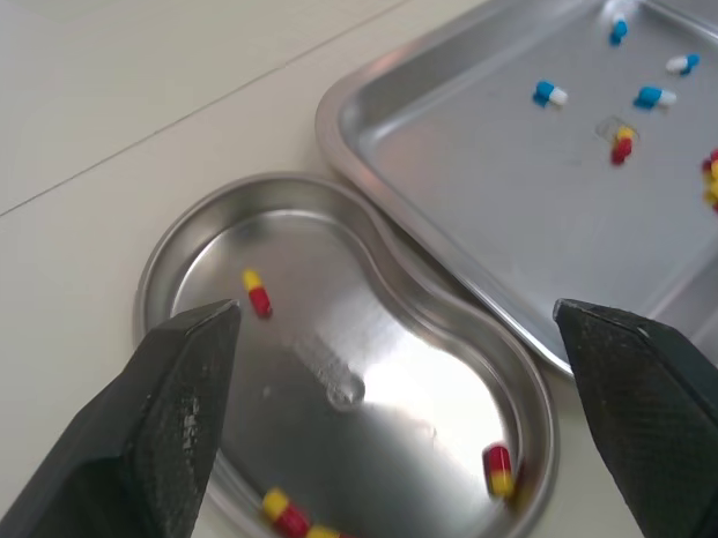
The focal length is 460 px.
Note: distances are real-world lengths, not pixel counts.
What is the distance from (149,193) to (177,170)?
1.9 cm

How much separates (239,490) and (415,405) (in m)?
0.072

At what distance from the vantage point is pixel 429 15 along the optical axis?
0.316 m

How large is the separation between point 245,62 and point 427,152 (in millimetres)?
135

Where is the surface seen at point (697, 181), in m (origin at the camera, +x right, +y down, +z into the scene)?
(0.184, -0.047, 0.243)

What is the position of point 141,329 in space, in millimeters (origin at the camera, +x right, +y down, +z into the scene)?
(-86, 24, 179)

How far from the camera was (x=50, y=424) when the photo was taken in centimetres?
17.1

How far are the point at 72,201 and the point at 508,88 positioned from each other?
25.9 centimetres

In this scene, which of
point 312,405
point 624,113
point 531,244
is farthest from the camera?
point 624,113

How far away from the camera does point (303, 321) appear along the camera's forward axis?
197 millimetres

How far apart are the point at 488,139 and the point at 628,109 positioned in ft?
0.307

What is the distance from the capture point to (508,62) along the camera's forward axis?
0.978 feet

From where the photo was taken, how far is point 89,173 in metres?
0.240

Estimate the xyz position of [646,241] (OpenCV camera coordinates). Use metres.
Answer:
(0.143, -0.013, 0.223)

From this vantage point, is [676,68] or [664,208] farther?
[676,68]

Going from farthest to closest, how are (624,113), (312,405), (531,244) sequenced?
(624,113) → (531,244) → (312,405)

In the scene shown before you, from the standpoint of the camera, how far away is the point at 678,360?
67mm

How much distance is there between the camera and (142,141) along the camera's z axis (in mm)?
254

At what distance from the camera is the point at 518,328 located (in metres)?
0.171

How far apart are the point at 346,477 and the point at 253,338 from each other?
2.66 inches

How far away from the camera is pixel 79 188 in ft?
0.768

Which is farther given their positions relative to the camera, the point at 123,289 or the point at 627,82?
the point at 627,82

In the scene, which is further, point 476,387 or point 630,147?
point 630,147
